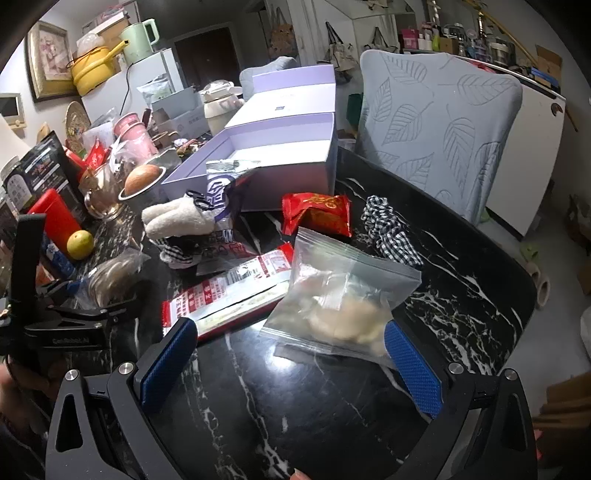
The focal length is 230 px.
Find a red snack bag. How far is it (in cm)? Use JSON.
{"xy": [325, 214], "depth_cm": 20.4}
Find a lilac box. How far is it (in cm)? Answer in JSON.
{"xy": [292, 139], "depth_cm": 39.9}
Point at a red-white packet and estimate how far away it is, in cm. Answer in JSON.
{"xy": [228, 299], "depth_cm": 17.8}
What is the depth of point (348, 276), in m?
0.129
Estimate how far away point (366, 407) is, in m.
0.111
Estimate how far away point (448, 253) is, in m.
0.176
